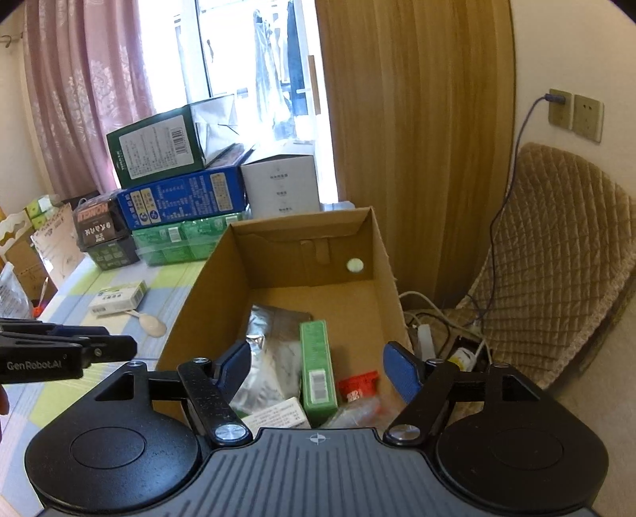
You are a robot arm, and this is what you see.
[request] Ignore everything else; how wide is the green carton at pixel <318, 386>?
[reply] 30 mm.
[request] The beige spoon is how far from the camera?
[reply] 437 mm.
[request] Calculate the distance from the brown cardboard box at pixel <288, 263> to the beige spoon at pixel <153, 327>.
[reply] 251 mm.
